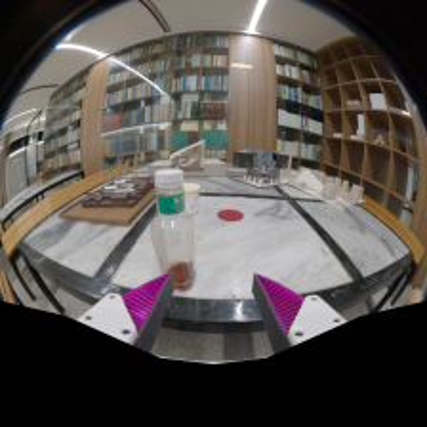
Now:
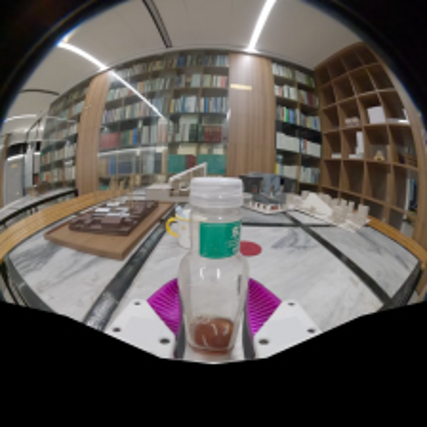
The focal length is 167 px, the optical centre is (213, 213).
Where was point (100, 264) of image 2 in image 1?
[110, 230]
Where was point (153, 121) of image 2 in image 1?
[155, 100]
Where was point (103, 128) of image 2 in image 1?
[106, 110]
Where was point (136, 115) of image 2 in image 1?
[138, 96]
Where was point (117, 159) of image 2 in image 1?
[121, 138]
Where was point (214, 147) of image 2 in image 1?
[218, 123]
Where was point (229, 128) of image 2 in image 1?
[231, 105]
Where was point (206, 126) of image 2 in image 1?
[208, 103]
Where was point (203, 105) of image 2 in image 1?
[203, 84]
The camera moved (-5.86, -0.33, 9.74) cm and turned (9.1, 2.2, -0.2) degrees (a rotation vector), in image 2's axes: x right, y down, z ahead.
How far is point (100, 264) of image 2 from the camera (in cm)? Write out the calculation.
In image 1: (110, 230)
Lens distortion: too large to triangulate
Depth by eye ≈ 32.4 cm
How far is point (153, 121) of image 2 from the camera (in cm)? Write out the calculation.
In image 1: (155, 100)
Lens distortion: too large to triangulate
Depth by eye ≈ 222.4 cm
